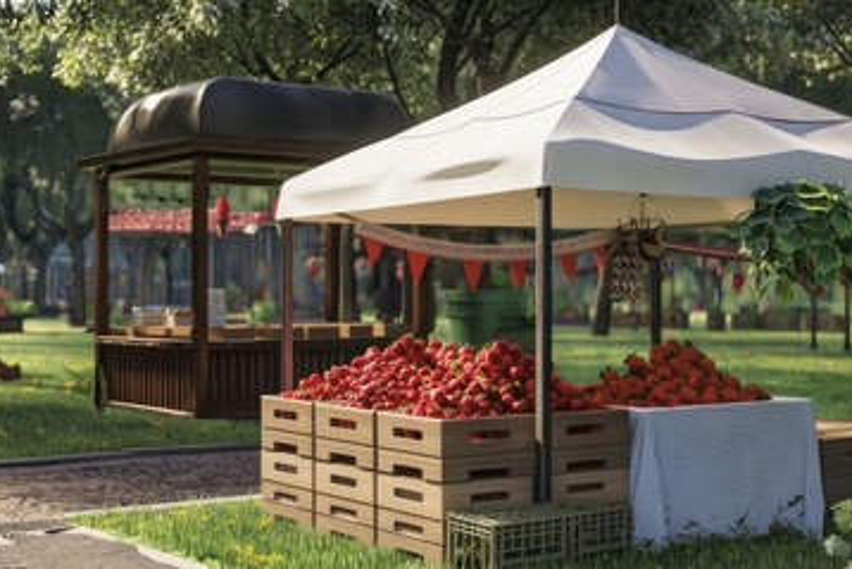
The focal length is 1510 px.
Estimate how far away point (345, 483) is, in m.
8.789
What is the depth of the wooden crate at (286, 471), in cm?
939.5
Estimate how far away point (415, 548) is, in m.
8.180
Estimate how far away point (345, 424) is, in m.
8.766
